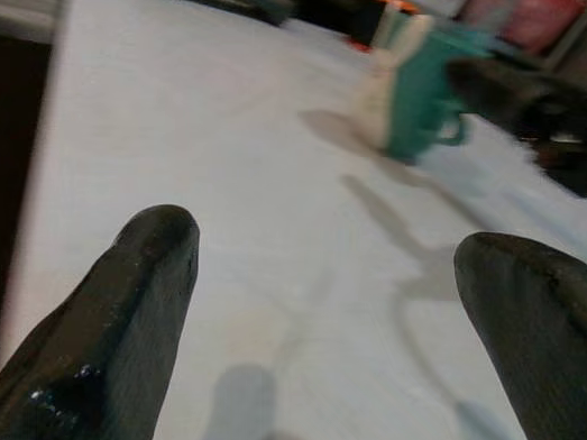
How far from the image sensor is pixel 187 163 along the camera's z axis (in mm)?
241

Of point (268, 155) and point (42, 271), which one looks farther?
point (268, 155)

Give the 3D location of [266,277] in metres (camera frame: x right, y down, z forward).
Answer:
(-0.011, 0.024, 0.191)

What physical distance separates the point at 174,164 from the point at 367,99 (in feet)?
0.544

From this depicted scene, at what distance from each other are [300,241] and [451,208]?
146mm

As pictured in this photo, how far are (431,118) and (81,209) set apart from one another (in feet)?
0.783

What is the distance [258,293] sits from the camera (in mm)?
181

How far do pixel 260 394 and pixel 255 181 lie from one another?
13.1 centimetres

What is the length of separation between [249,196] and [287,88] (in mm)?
204

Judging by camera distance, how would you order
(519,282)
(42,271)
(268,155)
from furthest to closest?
(268,155) → (42,271) → (519,282)

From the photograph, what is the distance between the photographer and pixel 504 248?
8.9 centimetres

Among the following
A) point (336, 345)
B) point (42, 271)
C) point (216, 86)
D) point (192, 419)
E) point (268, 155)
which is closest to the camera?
point (192, 419)

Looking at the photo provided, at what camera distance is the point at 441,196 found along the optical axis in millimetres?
327

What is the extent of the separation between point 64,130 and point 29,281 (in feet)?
0.344

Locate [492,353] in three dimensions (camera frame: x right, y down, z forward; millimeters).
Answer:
(40, 26, 90)

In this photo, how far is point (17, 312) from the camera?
0.457 ft

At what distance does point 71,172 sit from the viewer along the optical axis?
0.659 ft

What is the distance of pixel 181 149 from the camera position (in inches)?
9.87

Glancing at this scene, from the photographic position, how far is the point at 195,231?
0.100m

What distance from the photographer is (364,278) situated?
8.45 inches

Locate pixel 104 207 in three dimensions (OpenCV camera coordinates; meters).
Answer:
(-0.079, -0.006, 0.190)

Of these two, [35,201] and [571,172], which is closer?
[35,201]

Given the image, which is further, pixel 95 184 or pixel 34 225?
pixel 95 184
